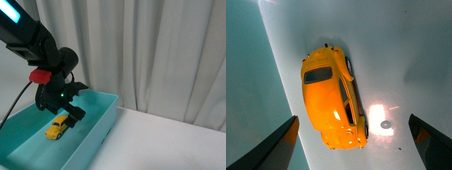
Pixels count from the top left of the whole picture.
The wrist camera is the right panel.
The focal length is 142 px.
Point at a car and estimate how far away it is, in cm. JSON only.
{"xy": [332, 102], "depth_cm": 10.7}
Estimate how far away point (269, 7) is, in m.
0.140
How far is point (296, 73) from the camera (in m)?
0.156
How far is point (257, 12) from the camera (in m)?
0.137
